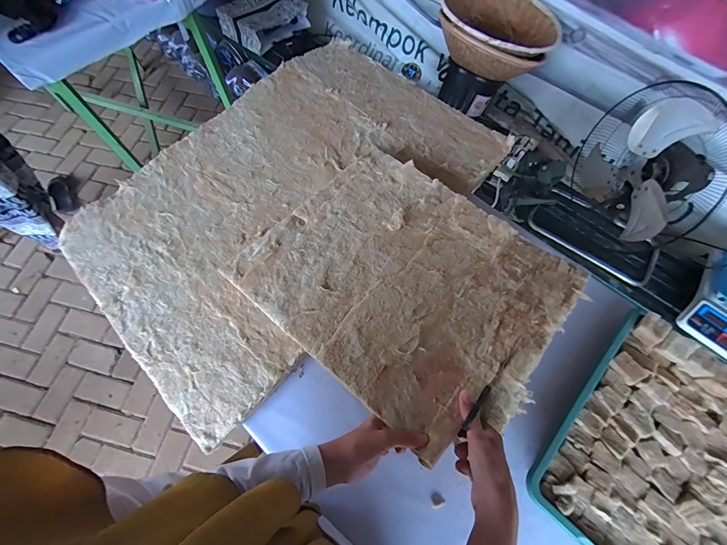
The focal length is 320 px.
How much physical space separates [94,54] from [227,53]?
1.200 metres

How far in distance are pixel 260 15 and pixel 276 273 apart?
1521mm

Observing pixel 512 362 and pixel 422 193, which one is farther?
pixel 422 193

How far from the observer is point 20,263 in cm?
135.7

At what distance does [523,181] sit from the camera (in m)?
1.149

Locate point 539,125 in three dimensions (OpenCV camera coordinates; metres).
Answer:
(0.718, -0.600, 1.314)

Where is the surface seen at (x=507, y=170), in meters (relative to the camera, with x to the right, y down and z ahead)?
(0.519, -0.368, 1.163)

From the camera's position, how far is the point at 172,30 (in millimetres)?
1870

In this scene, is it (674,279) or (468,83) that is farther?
(468,83)

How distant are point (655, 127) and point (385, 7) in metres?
1.276

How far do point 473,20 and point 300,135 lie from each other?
95.3cm

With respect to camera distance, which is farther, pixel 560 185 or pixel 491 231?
pixel 560 185

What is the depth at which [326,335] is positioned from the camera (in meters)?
0.504

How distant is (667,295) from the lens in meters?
1.007

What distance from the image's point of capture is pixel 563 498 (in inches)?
16.91

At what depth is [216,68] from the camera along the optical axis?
1.488 meters

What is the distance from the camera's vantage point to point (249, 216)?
0.623 metres

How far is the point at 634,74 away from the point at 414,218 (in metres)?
1.114

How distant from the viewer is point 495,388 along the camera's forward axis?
44.2 cm

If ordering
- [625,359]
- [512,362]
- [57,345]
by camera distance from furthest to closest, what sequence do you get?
[57,345], [625,359], [512,362]

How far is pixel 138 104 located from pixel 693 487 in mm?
2590

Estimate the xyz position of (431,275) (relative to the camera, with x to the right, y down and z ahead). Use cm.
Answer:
(11.3, 0.5, 53.6)

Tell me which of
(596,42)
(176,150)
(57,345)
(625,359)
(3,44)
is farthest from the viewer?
(57,345)
